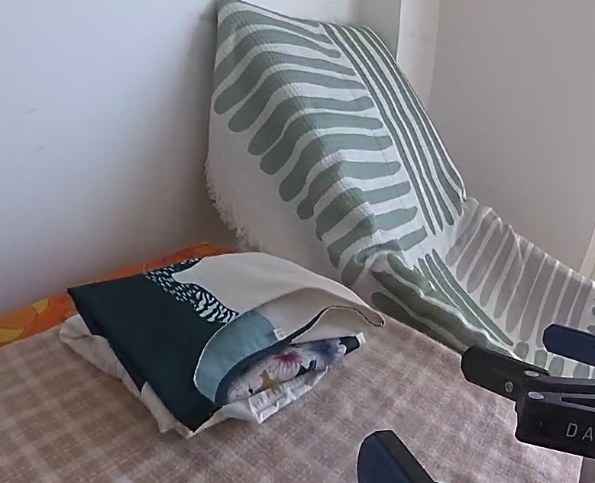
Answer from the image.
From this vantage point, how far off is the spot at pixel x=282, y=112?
~72 centimetres

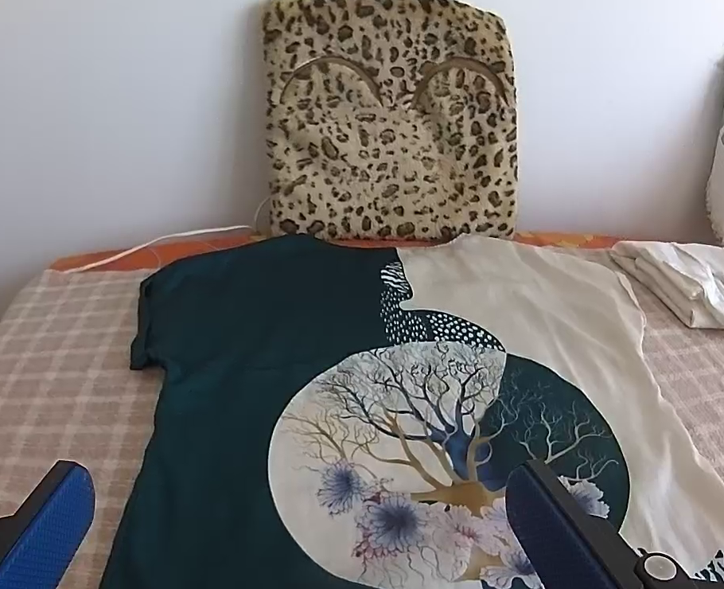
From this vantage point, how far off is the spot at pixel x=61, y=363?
~43 centimetres

